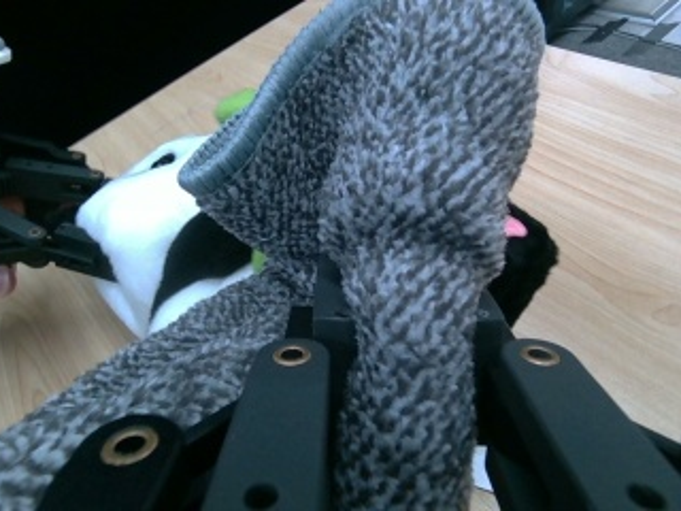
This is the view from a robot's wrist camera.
Depth to the surface at (379, 145), please.
a) 145 mm
b) 41 mm
c) 77 mm
Answer: c) 77 mm
Estimate depth: the cloth located at (411, 137).
a) 157 mm
b) 329 mm
c) 36 mm
d) 75 mm
Answer: d) 75 mm
Do you think the panda located at (139, 241) or the surface at (592, 488) is closer to the camera?
a) the panda located at (139, 241)
b) the surface at (592, 488)
Answer: b) the surface at (592, 488)
Give the 3D distance separating the cloth located at (411, 137) and the surface at (592, 488).
a) 54 mm
b) 29 mm
Answer: a) 54 mm
Is the surface at (441, 258) nearer than 45 mm to the camera or not?
a) Yes
b) No
Answer: b) No
what is distance of the surface at (392, 380) to the camera
a) 116 mm
b) 69 mm
Answer: b) 69 mm
